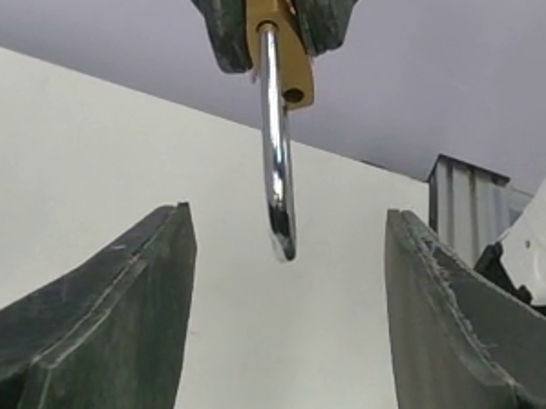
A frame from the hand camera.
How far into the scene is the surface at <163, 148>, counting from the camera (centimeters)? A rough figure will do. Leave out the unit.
85
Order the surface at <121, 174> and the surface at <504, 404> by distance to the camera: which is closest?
surface at <504, 404>
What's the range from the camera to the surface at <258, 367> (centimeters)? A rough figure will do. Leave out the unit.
69
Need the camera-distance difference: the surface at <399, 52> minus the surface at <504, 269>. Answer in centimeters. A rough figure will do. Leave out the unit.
24
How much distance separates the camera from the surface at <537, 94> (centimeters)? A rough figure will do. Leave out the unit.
87
